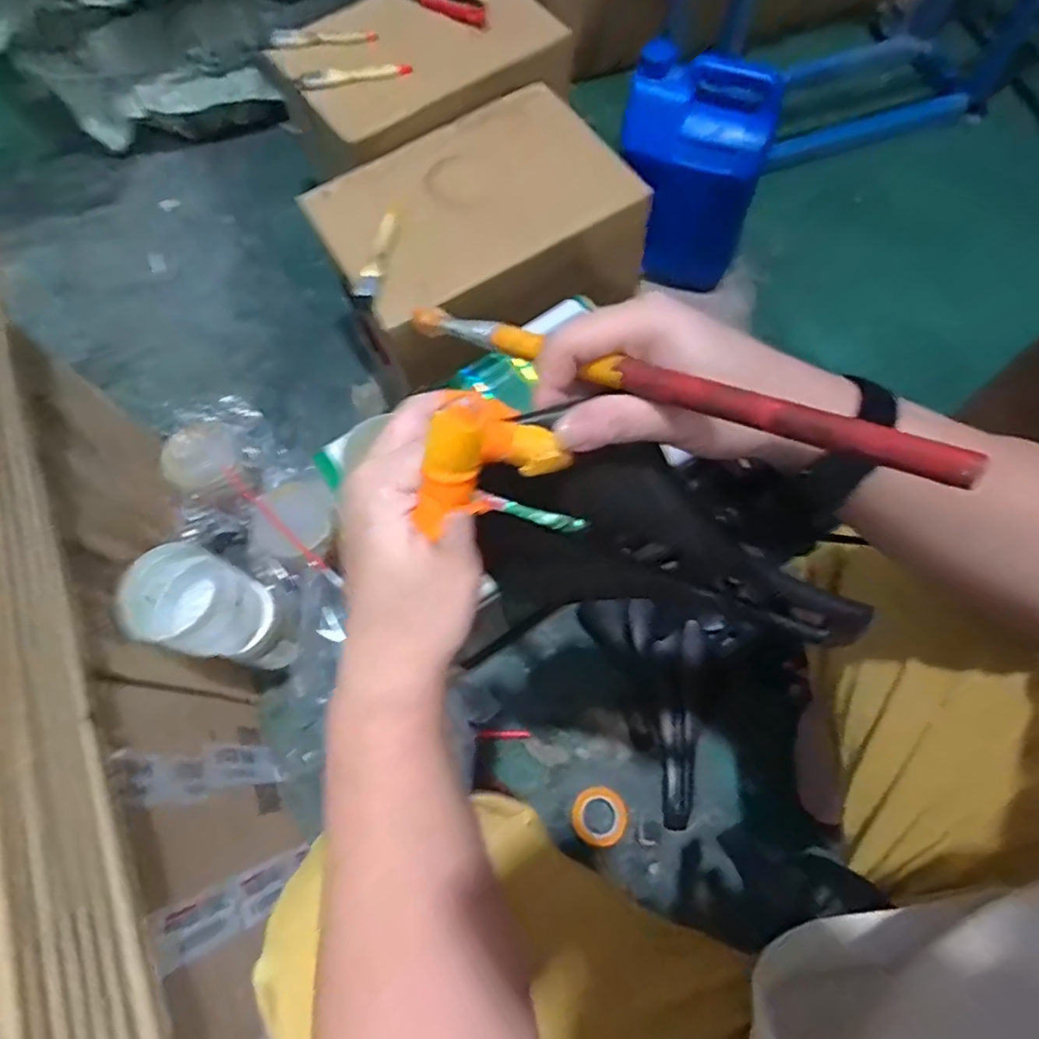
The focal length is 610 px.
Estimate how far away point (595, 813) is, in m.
0.703
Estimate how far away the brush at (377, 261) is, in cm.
69.4
